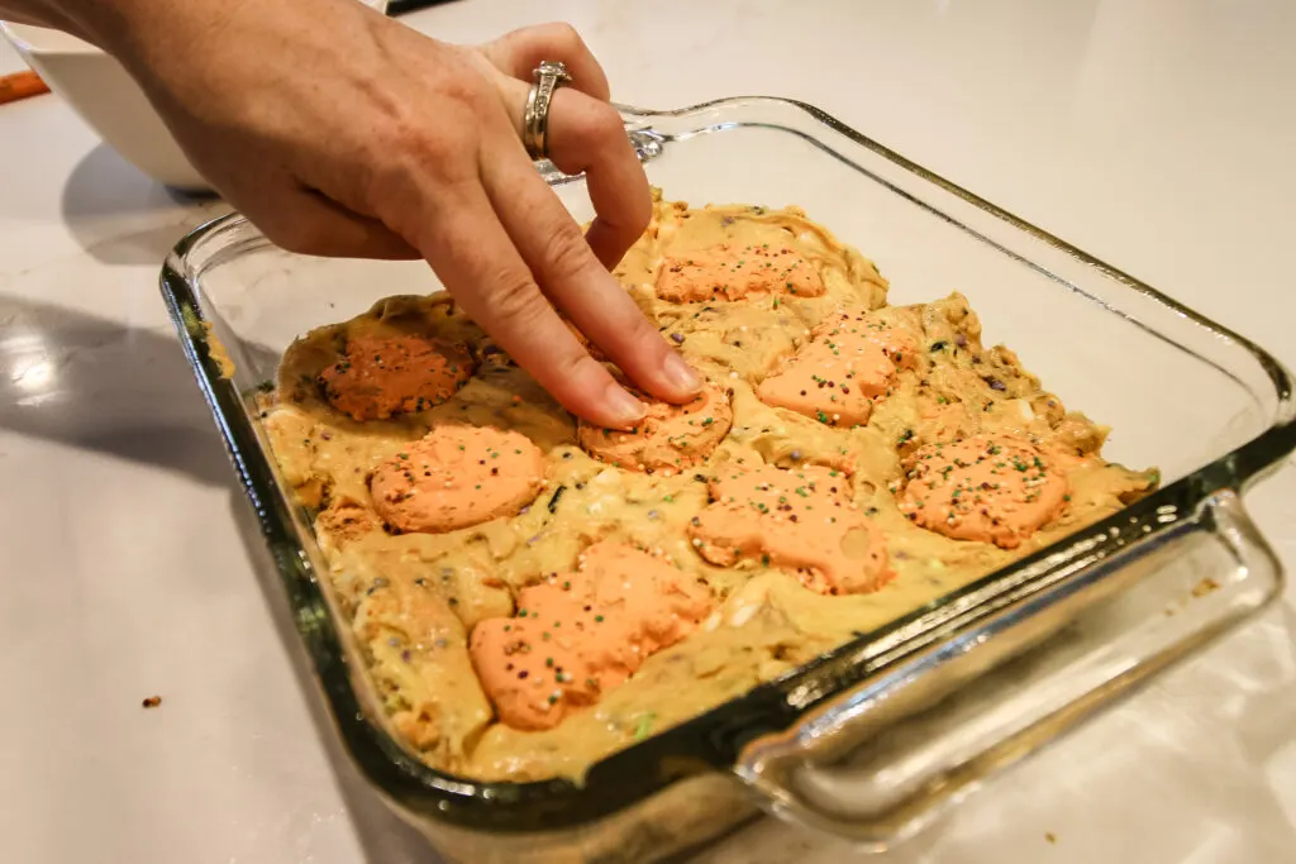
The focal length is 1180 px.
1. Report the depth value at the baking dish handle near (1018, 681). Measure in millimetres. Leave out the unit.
233
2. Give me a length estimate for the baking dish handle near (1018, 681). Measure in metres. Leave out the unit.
0.107
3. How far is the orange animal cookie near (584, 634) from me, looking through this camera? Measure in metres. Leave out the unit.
0.234
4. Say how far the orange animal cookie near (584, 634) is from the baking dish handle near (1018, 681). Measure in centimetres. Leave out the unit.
8.7
